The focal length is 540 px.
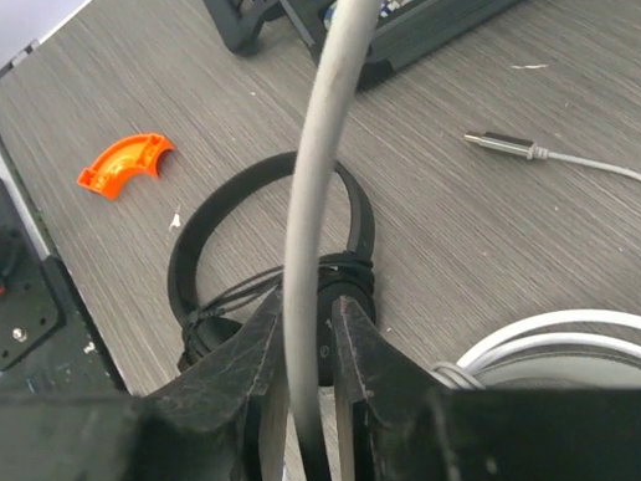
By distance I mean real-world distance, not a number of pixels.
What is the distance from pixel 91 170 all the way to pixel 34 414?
0.473m

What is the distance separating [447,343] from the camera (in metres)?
0.330

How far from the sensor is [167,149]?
1.532 ft

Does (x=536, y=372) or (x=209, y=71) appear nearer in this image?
(x=536, y=372)

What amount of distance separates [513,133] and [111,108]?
1.206 ft

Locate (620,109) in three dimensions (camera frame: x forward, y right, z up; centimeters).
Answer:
(35.1, 19.7, 8.6)

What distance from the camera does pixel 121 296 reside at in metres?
0.425

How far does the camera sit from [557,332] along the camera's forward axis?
31.2 cm

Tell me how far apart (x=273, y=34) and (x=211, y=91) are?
76 millimetres

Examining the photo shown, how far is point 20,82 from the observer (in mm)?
579

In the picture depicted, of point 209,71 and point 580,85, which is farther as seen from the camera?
point 209,71

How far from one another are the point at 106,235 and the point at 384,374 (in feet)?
1.358

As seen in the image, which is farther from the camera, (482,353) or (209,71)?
(209,71)

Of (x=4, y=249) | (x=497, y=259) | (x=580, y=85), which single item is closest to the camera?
(x=497, y=259)

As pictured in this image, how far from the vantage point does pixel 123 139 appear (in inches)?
18.51

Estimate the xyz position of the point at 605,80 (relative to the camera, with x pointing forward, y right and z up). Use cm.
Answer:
(36.3, 19.4, 10.9)

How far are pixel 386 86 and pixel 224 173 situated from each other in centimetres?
14.7

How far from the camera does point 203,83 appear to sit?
0.486 meters

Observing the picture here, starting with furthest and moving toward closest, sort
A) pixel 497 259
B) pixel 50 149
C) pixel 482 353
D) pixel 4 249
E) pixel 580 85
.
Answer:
pixel 50 149 > pixel 4 249 > pixel 580 85 > pixel 497 259 > pixel 482 353

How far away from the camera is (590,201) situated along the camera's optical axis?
1.100 feet

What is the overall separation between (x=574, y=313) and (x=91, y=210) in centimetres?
39.1

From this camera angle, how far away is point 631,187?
0.331 meters

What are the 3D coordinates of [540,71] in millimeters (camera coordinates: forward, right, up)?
(381, 157, 120)
